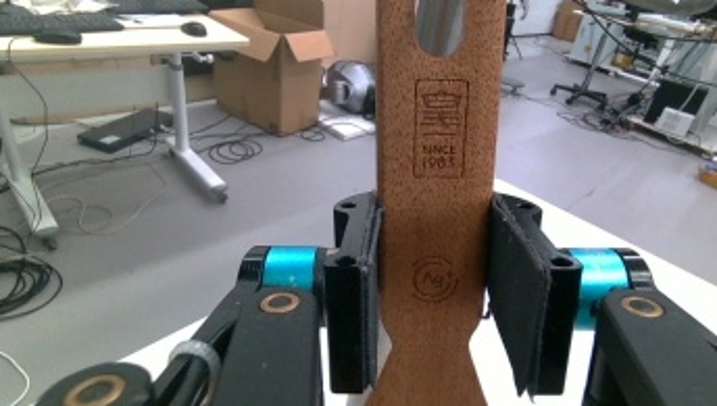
the surface at column 484, row 198 observed depth (feet):
0.3
distance from camera to the surface at column 695, row 255 (feet):
6.4
further back: the surface at column 542, row 17 or the surface at column 51, row 294:
surface at column 542, row 17
